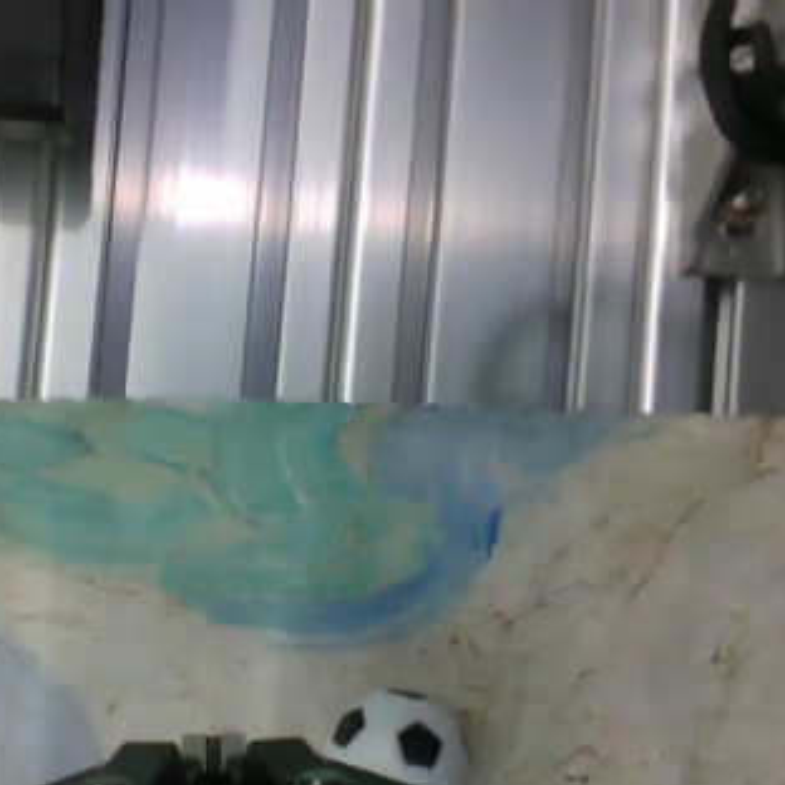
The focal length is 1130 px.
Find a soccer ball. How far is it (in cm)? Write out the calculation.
Location: (396, 740)
Edges: (343, 716), (470, 758)
Size in pixels = sqrt((470 - 343)^2 + (758 - 716)^2) = 134 px
Real size: about 3.0 cm
Distance = focal length * real size / size in pixels = 1130 * 3.0 / 134 = 25.3 cm
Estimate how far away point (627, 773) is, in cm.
29.1
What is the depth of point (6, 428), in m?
0.287
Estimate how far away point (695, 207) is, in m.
0.295
